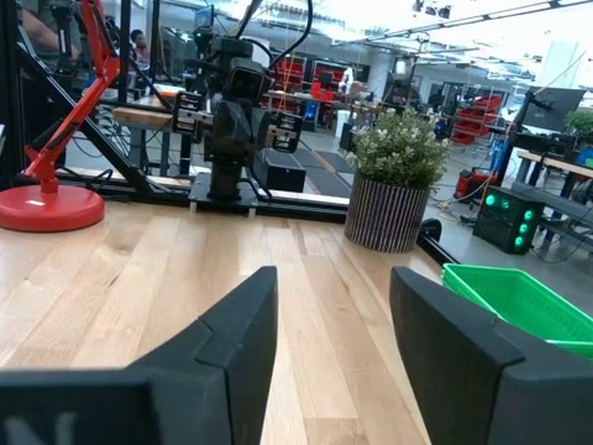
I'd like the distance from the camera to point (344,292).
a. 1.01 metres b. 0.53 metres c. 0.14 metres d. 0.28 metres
b.
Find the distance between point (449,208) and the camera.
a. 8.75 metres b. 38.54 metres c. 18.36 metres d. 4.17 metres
d.
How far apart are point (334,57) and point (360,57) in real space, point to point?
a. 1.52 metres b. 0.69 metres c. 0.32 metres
c.
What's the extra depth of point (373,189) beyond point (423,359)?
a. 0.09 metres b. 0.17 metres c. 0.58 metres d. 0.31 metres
c.
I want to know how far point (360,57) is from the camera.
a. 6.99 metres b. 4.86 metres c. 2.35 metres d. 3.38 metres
b.
